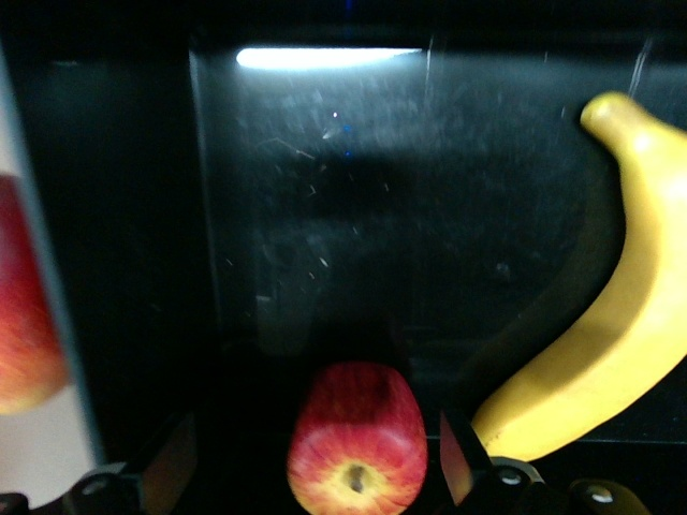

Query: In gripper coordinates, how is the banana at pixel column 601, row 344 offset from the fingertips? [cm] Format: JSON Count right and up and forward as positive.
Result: {"right_cm": 13.2, "up_cm": 2.0, "forward_cm": 3.4}
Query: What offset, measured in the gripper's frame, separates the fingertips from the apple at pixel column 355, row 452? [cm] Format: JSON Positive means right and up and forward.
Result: {"right_cm": 1.4, "up_cm": -2.0, "forward_cm": 1.2}
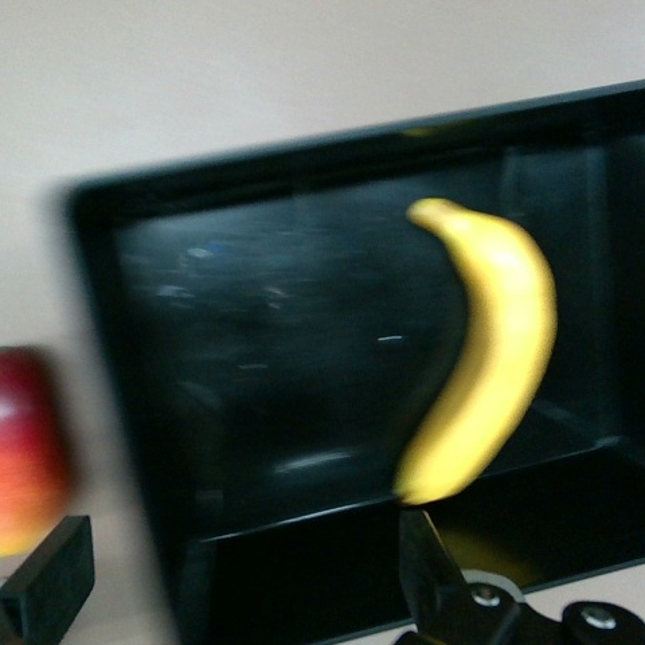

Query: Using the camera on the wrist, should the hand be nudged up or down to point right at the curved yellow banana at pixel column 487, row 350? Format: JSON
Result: {"result": "up"}
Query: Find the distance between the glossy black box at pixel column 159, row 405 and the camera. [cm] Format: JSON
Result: {"result_cm": 32.3}
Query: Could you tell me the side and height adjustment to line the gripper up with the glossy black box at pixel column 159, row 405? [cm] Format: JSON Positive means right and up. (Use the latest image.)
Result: {"right_cm": -6.6, "up_cm": 0.1}
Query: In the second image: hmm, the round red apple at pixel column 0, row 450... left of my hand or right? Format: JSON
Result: {"result": "left"}
